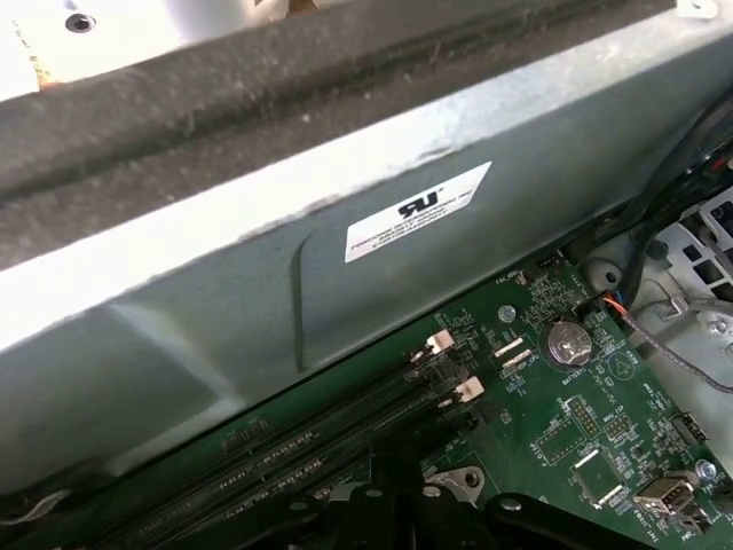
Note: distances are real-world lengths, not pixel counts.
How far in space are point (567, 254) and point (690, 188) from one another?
0.073 metres

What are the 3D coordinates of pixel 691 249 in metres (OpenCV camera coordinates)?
(0.162, -0.016, 0.224)

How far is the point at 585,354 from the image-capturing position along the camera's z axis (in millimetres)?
191

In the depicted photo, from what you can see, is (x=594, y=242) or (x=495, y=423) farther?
(x=594, y=242)

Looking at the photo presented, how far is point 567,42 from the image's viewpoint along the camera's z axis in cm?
4.7

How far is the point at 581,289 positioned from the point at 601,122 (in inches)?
5.03

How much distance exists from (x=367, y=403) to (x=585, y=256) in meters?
0.124

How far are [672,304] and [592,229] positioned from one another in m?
0.065

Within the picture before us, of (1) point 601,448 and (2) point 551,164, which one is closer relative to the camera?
(2) point 551,164

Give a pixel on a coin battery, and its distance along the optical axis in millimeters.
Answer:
(564, 342), 191 millimeters

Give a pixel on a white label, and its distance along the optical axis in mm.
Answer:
(418, 211), 85 mm

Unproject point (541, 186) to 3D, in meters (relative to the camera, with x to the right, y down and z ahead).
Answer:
(0.045, -0.024, 0.117)

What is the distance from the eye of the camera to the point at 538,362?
0.633 ft

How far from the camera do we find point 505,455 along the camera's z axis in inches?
6.95

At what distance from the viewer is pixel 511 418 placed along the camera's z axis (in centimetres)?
18.2

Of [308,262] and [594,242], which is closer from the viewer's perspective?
[308,262]

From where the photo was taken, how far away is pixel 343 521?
0.091 meters

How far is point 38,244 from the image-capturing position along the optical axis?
3.2cm

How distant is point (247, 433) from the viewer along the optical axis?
167 millimetres
